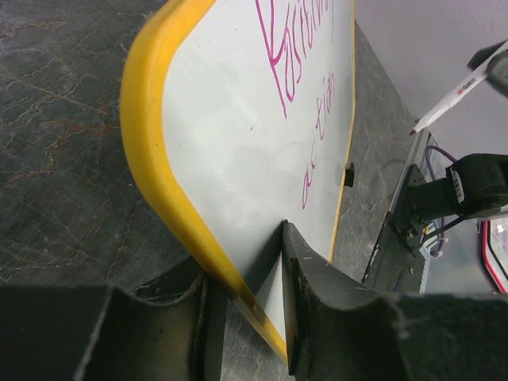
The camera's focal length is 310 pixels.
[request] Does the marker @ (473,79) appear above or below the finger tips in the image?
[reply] above
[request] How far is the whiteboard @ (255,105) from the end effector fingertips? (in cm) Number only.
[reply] 6.6
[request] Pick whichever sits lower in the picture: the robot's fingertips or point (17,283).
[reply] point (17,283)
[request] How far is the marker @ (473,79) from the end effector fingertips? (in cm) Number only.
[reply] 20.9
